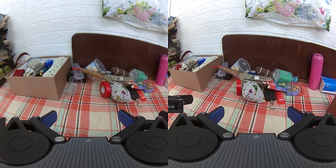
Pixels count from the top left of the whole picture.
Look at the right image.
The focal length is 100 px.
Compute the depth of the green-labelled bottle near 283,76 in camera coordinates.
Answer:
450 millimeters
What's the distance to pixel 231,79 from the camera position?
Answer:
557 millimeters
what's the real distance the tan cardboard box near 194,79 to the green-labelled bottle near 283,76
Answer:
446 millimeters
Need depth of the brown board near 279,51 from the camera.
Answer:
479 millimeters
Give me the range from the camera to the red tape roll near 238,86.
Answer:
406 millimeters
